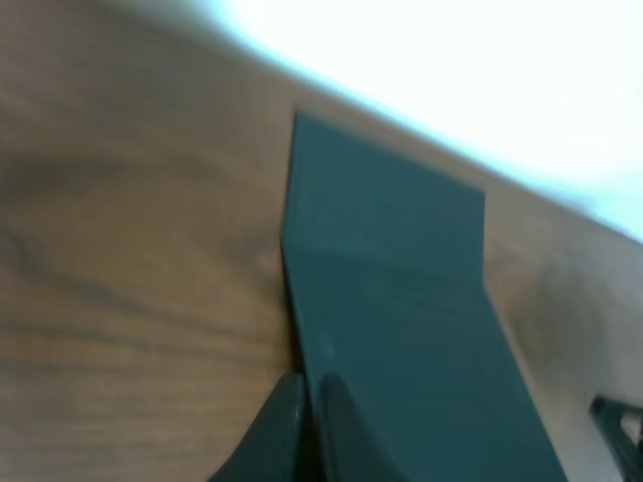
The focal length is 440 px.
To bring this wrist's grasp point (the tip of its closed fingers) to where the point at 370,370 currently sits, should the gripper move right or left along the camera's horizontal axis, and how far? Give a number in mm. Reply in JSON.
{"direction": "right", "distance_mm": 31}

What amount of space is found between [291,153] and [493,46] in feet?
0.427

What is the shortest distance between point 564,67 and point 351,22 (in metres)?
0.139

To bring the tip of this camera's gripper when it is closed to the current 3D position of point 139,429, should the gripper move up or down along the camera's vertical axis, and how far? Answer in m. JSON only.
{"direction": "down", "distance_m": 0.047}

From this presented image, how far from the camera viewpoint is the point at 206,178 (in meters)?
0.212

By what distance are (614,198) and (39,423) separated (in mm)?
556

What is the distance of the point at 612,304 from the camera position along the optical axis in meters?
0.565

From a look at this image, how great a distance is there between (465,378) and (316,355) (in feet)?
0.369

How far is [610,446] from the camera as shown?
0.985 feet

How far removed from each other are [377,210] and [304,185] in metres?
0.060

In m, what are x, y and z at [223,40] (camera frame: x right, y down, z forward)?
(-0.051, -0.104, 0.223)

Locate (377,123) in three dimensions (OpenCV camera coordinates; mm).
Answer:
(38, -80, 297)

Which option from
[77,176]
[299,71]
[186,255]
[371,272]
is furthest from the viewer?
[371,272]

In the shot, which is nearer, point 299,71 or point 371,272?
point 299,71

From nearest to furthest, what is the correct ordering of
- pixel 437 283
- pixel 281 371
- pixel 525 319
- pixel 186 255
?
pixel 186 255, pixel 281 371, pixel 437 283, pixel 525 319

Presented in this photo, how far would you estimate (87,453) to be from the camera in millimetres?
170

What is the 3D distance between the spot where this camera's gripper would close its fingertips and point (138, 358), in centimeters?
11.9

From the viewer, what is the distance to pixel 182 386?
0.197 metres

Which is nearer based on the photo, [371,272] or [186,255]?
[186,255]

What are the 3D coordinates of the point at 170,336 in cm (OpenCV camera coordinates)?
(-6.9, 4.3, 19.5)

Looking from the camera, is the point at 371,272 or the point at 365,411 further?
the point at 371,272

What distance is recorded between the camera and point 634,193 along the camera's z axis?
0.475 meters

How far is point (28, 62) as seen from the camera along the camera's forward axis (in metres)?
0.166

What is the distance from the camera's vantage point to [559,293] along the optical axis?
1.522 feet

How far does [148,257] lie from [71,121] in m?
0.064

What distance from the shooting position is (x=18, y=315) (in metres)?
0.158

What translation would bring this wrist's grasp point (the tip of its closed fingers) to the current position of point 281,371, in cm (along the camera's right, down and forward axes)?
(-1.7, 3.6, 13.8)
